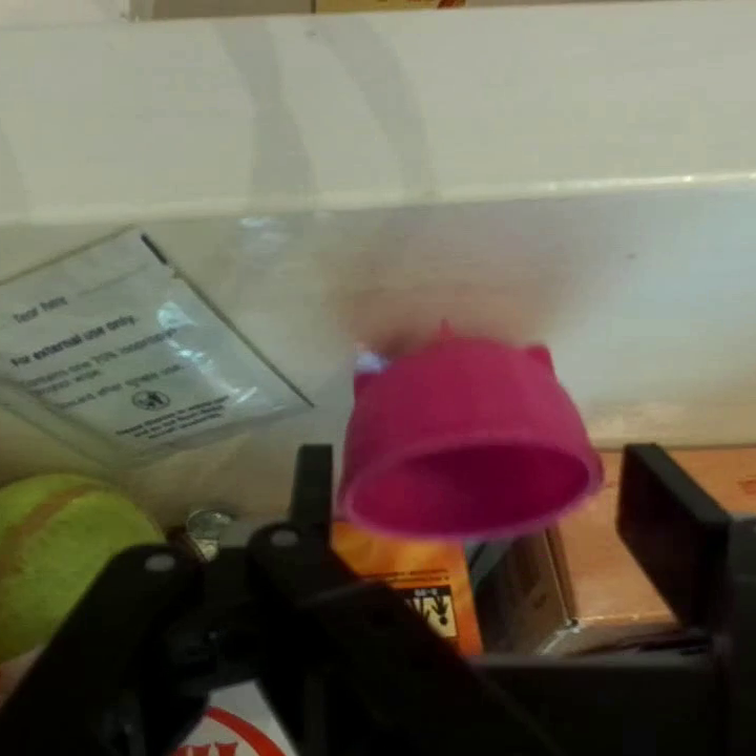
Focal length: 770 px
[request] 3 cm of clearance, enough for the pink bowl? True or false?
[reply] false
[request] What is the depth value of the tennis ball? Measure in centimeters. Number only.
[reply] 19.8
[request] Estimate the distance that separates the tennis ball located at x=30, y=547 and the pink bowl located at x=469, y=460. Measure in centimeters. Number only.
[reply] 11.6
